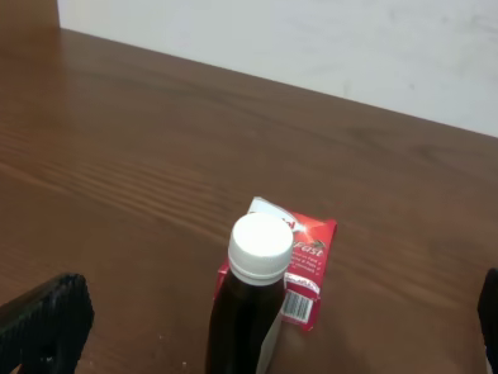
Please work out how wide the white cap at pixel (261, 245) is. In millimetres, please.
Approximately 28mm.
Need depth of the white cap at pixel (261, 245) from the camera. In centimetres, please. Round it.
Its depth is about 19cm.
